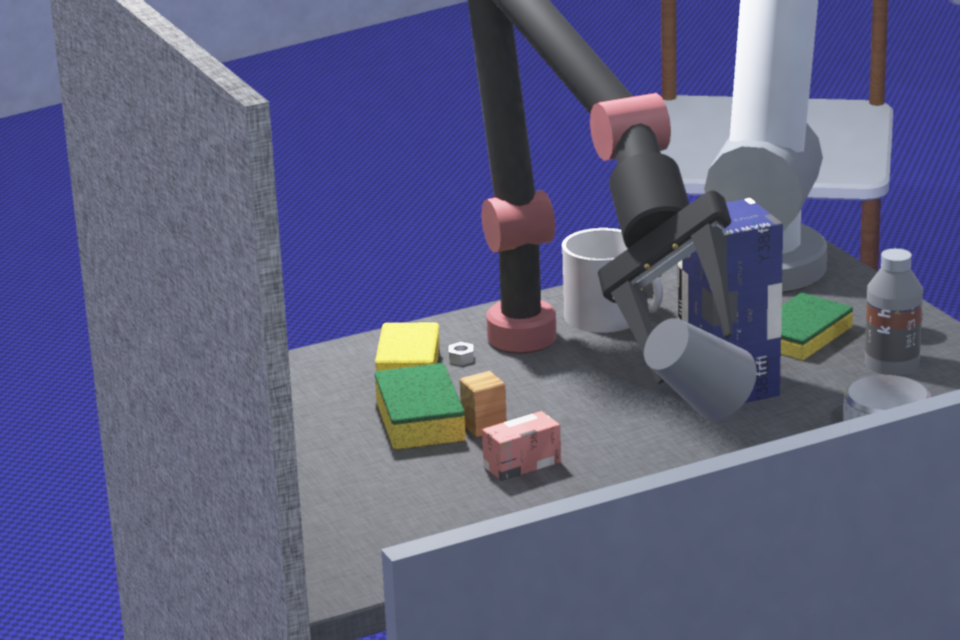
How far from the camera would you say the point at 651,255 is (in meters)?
2.250

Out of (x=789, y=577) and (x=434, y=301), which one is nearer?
(x=789, y=577)

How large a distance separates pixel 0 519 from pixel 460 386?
6.111 feet

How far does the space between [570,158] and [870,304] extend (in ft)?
9.914

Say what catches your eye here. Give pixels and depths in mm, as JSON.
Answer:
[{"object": "nut", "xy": [461, 354], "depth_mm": 2559}, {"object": "block", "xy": [483, 401], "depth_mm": 2403}]

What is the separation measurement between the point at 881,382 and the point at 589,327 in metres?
0.354

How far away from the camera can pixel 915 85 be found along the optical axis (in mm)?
5839

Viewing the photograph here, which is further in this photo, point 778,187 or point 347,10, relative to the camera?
point 347,10

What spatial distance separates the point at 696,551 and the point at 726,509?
41 millimetres

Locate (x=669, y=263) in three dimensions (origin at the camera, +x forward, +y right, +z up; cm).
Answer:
(224.6, 17.5, 5.2)

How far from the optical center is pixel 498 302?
8.602ft

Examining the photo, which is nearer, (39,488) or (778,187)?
(778,187)

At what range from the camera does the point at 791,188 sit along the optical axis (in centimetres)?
264.3

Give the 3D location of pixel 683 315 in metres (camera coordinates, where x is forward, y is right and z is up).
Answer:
(2.478, 0.208, 0.005)

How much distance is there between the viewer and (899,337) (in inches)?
98.02

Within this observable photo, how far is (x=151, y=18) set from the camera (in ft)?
6.887

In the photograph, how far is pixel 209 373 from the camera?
214.2cm

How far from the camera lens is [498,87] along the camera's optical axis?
2513 mm
